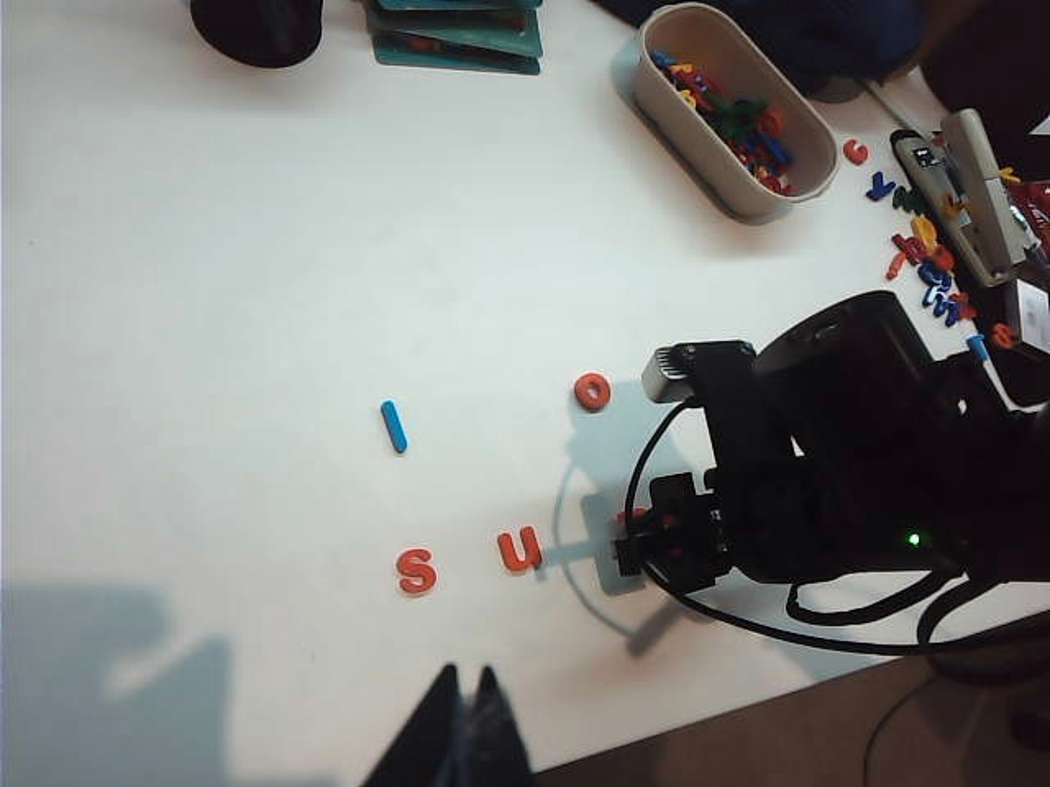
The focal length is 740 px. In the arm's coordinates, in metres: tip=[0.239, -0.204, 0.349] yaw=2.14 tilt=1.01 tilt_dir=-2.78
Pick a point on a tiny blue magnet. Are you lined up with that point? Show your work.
Tiny blue magnet: at (388, 409)
Spot straight below the gripper: (305, 749)
Gap right in the picture ≈ 0.015 m
Gap up in the picture ≈ 0.180 m
Picture right, in the arm's axes = (cos(yaw), sin(yaw)) = (cos(2.14), sin(2.14)) = (-0.539, 0.842)
Picture up, in the arm's axes = (-sin(yaw), cos(yaw)) = (-0.842, -0.539)
Move = gap right * picture right + gap up * picture up = 0.015 * (-0.539, 0.842) + 0.180 * (-0.842, -0.539) = (-0.160, -0.084) m
Target = tip + move = (0.239, -0.204) + (-0.160, -0.084) = (0.079, -0.288) m
Distance to move = sqrt((-0.160)^2 + (-0.084)^2) = 0.181 m
Lined up (within 0.02 m)? 0.181 >= 0.02, so no
